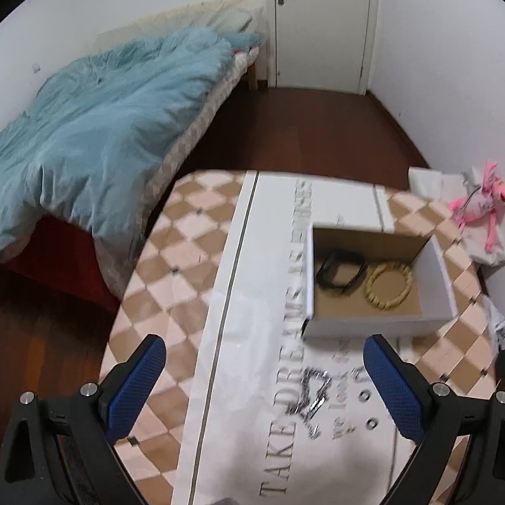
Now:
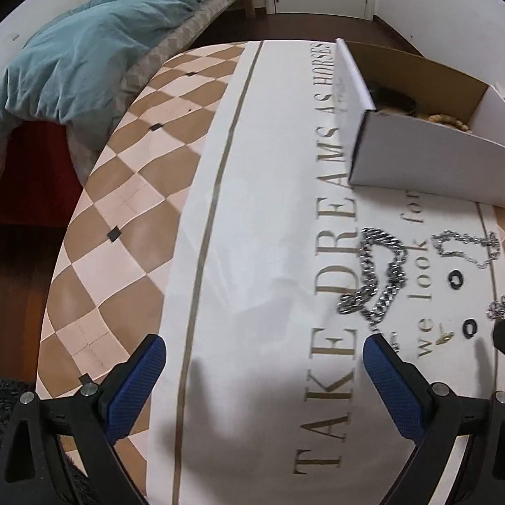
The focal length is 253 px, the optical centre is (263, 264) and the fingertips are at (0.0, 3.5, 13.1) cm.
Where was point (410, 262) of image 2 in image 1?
[333, 387]
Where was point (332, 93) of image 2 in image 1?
[302, 256]
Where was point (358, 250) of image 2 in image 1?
[301, 381]
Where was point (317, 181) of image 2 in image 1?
[282, 335]
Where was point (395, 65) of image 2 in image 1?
[350, 239]
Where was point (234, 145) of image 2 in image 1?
[231, 300]
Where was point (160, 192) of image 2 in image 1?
[183, 331]
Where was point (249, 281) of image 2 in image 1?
[238, 395]
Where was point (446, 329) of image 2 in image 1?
[353, 424]
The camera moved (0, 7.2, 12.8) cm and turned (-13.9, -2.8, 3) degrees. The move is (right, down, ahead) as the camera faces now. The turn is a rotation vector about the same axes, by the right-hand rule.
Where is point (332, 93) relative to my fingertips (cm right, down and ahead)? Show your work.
Same point in image 1: (302, 256)
Lens distortion: too large to triangulate
Depth by eye ≈ 20.3 cm
Right of the camera ≈ 6.8 cm
Down from the camera ≈ -16.9 cm
From the fingertips = (right, down, depth) − fingertips = (6.8, -16.9, 20.3) − (0.0, 3.5, 13.1) = (6.8, -20.4, 7.2) cm
Would the fingertips close on that exact spot? no
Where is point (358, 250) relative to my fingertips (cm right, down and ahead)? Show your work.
Same point in image 1: (301, 381)
Lens distortion: too large to triangulate
Depth by eye ≈ 15.6 cm
Right of the camera ≈ 6.2 cm
Down from the camera ≈ -0.9 cm
From the fingertips = (right, down, depth) − fingertips = (6.2, -0.9, 15.6) − (0.0, 3.5, 13.1) = (6.2, -4.4, 2.5) cm
Would the fingertips close on that exact spot? no
